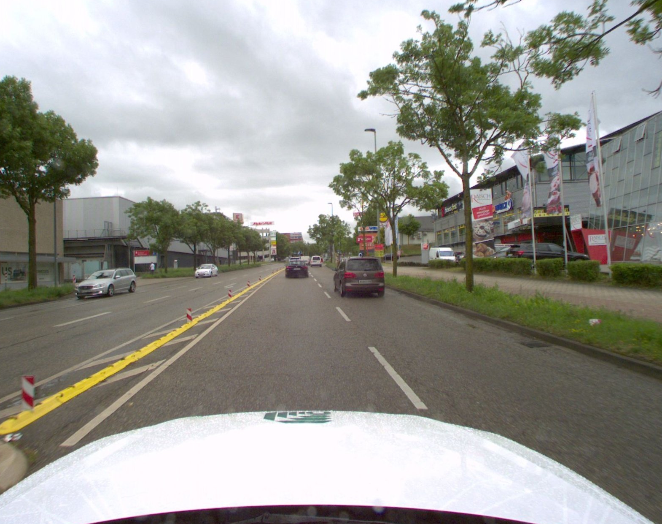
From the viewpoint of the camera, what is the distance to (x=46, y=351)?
718cm

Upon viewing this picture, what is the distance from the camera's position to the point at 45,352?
706cm

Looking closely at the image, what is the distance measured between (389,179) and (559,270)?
909cm

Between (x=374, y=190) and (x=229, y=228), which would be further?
(x=229, y=228)

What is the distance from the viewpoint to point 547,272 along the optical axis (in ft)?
65.0

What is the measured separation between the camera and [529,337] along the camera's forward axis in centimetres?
840

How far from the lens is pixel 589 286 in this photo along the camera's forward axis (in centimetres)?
1562

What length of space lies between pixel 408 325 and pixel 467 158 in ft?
23.3

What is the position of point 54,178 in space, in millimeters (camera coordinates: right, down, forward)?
(-16065, -4738, 22079)

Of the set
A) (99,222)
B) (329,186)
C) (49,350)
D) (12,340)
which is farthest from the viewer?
(99,222)

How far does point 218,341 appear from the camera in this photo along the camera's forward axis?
25.6 ft

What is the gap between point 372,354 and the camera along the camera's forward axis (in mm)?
6636

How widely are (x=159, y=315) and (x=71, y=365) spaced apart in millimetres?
6018

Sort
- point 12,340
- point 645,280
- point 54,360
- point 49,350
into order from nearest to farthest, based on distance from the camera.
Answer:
point 54,360, point 49,350, point 12,340, point 645,280

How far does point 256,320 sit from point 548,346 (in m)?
6.34

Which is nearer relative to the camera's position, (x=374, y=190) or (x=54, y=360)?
(x=54, y=360)

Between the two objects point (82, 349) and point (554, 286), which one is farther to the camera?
point (554, 286)

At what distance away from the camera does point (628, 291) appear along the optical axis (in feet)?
44.0

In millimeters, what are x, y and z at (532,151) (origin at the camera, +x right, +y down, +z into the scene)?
(6747, -3727, 14667)

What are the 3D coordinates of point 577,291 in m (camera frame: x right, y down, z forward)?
(7.80, 0.94, 14.02)

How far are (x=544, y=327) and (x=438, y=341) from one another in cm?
226

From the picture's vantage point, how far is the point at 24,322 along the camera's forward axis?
11.7m

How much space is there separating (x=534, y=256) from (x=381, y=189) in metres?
9.78
